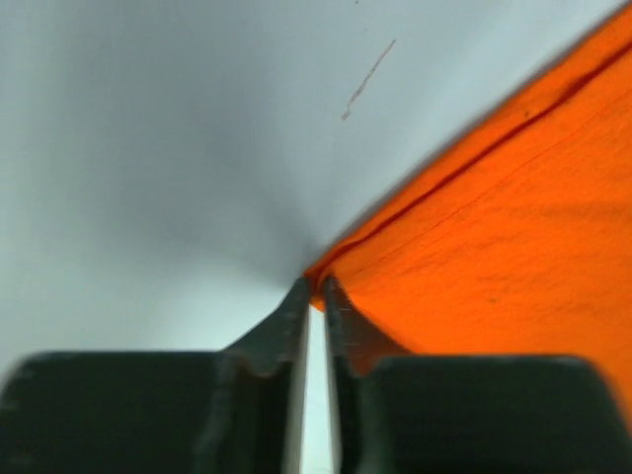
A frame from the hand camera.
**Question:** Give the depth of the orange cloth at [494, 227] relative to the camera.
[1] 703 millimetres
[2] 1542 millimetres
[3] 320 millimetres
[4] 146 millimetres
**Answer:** 4

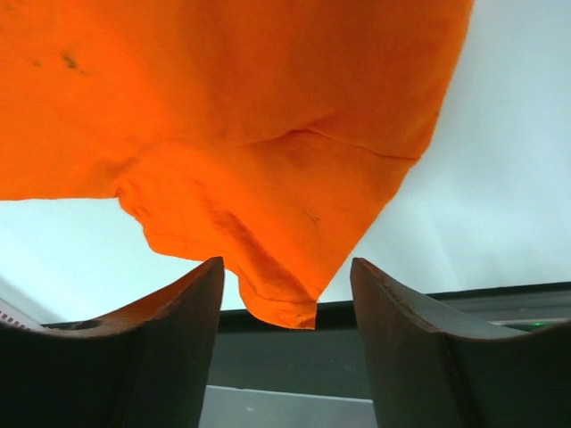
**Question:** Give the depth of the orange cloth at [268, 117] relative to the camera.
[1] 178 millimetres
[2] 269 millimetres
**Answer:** 1

